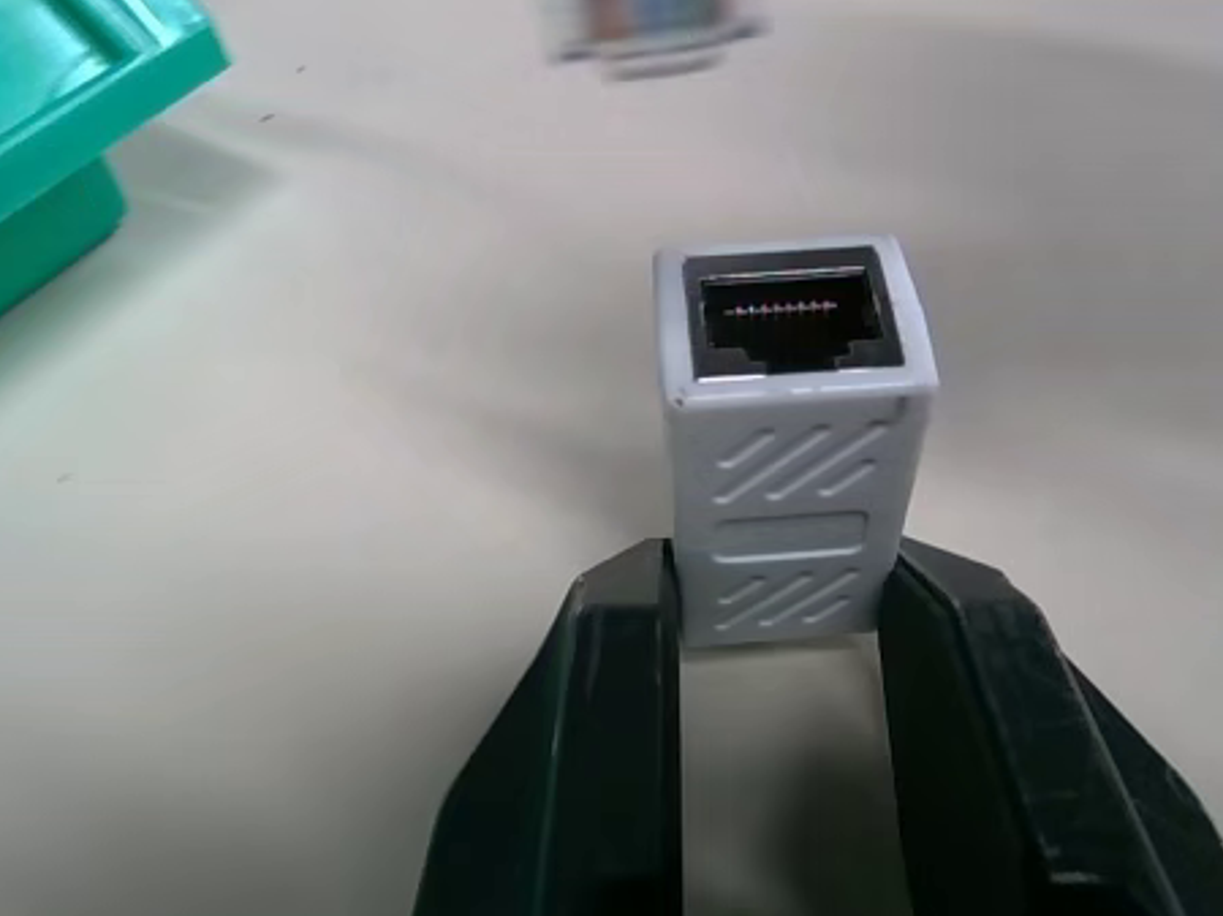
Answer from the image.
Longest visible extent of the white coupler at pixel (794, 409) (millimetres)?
37 mm
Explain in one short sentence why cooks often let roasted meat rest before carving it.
Resting helps the meat hold on to its juices when it is cut.
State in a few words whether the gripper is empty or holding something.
Holding something
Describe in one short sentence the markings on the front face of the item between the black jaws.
It has groups of raised diagonal lines above and below a rectangular outline.
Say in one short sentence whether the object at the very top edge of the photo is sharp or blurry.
The object at the top edge is blurry.
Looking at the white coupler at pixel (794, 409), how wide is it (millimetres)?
20 mm
